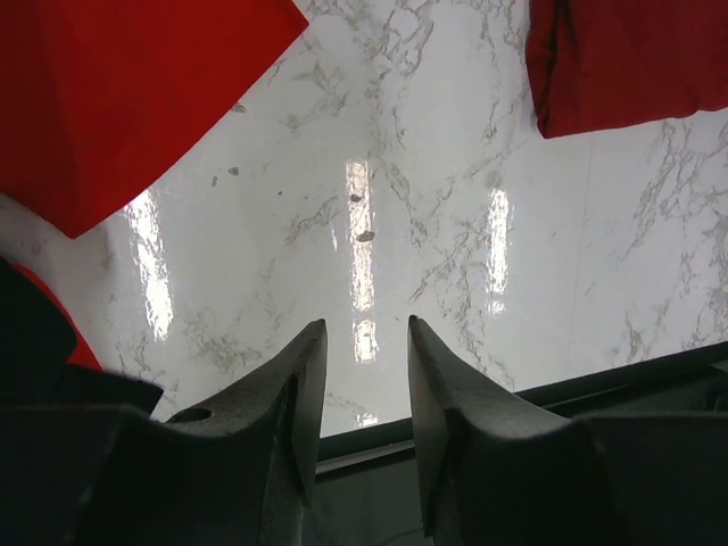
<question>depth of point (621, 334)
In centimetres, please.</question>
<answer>Roughly 37.4 cm from the viewpoint.</answer>
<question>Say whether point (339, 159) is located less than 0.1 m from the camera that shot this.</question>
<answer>no</answer>
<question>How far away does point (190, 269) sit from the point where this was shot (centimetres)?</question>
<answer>I'd estimate 24.8 cm.</answer>
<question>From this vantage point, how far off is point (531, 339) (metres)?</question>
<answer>0.344 m.</answer>
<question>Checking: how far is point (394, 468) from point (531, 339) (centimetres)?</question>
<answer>approx 14.4 cm</answer>
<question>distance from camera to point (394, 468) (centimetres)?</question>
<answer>About 33.4 cm.</answer>
